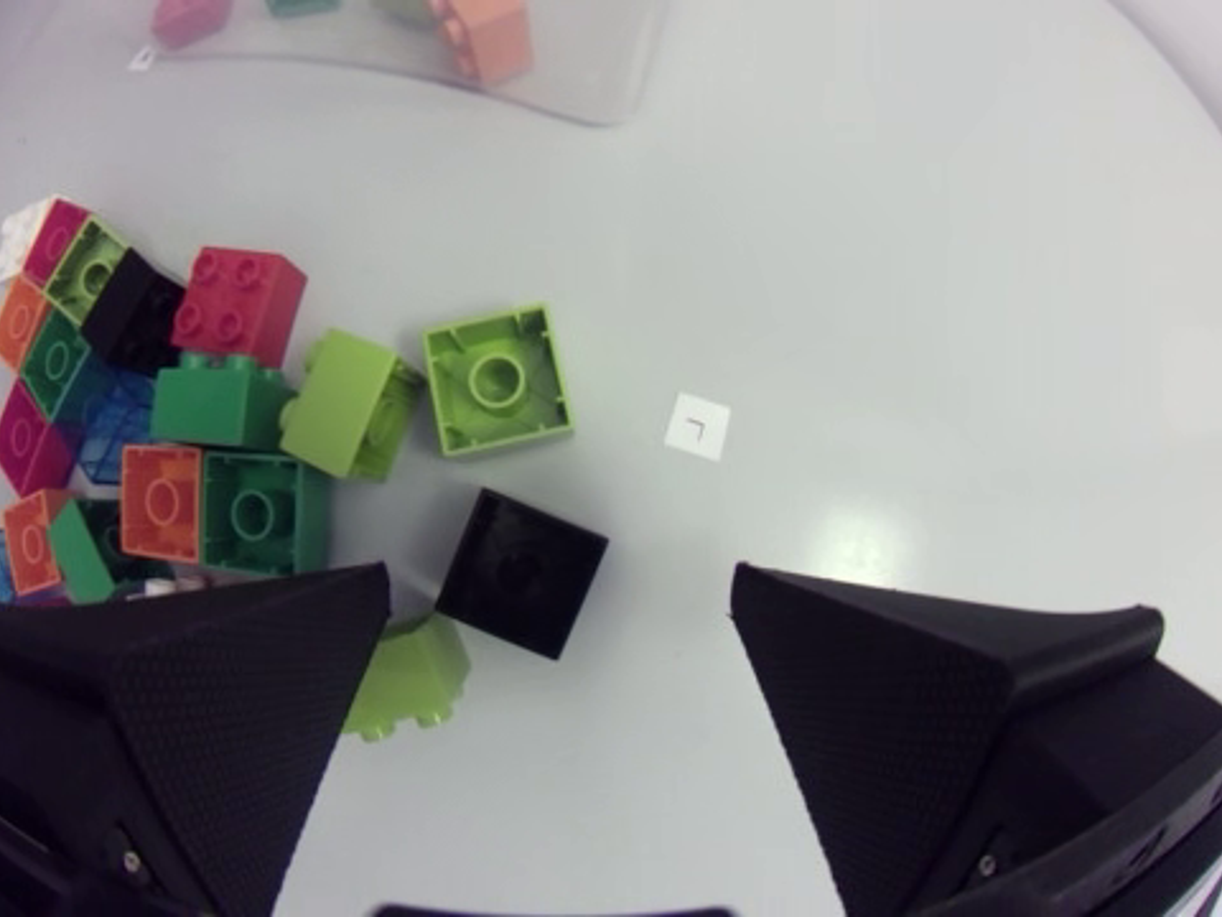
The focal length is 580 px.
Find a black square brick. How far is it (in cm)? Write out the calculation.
Position in the image: (523, 571)
Edge pixels: (457, 548), (582, 600)
Apparent span = √((582 − 457)² + (600 − 548)²) = 135 px
Physical span ≈ 3.1 cm
Depth = focal length × physical span ÷ apparent span = 580 × 3.1 ÷ 135 = 13.3 cm
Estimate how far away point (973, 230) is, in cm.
16.4
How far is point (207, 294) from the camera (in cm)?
14.1
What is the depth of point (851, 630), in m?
0.072
